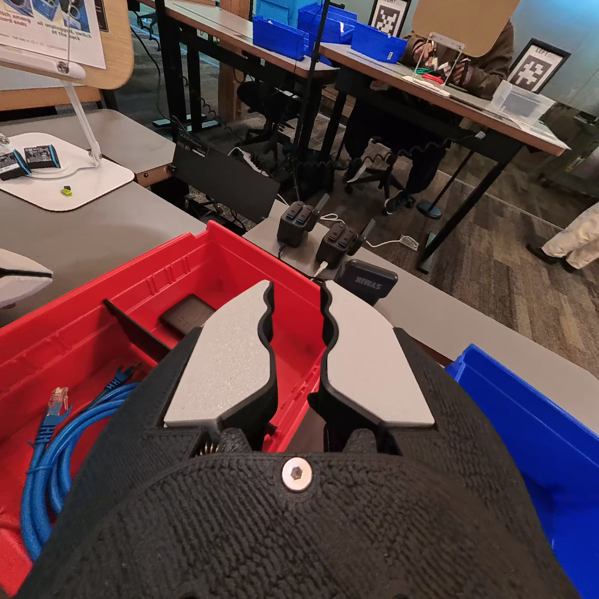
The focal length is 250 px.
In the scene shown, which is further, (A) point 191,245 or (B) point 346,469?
(A) point 191,245

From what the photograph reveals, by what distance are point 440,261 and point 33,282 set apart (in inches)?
84.80

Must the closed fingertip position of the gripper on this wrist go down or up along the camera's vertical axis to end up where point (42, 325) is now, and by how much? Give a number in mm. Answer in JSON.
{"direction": "down", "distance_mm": 28}

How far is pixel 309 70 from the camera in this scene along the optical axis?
1230 mm

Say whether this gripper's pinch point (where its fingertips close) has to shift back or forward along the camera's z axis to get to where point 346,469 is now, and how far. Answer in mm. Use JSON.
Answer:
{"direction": "back", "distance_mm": 94}

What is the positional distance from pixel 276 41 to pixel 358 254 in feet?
5.090

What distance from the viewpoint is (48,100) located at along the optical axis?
0.533 metres

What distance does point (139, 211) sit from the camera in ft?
1.425

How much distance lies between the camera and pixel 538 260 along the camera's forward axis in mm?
2320

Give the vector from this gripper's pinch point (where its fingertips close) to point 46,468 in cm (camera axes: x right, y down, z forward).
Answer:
(-17.4, 12.5, 2.9)

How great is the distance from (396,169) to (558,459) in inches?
118.83

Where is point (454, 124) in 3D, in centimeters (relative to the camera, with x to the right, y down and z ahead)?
(74.9, -84.4, 121.3)

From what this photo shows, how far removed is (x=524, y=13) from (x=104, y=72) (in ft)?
11.904

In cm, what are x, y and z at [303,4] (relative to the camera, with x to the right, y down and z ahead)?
(2.1, -173.5, 147.8)

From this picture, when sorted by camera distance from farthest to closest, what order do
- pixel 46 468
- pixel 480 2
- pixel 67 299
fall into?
pixel 480 2, pixel 67 299, pixel 46 468

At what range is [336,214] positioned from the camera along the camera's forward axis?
6.433 feet

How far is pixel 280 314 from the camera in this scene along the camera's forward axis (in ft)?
1.109

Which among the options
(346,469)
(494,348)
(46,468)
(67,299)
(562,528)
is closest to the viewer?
(346,469)

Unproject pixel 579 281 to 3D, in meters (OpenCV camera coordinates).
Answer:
(2.516, -0.161, 2.258)

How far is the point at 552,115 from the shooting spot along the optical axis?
2461 millimetres

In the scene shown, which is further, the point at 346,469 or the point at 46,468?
the point at 46,468

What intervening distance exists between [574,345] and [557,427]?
209.4cm

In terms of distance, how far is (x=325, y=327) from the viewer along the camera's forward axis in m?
0.105

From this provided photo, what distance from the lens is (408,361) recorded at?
0.262ft

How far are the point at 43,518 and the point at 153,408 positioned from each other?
0.193 meters

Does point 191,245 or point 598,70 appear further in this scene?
point 598,70

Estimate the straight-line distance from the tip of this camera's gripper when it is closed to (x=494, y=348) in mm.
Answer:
463
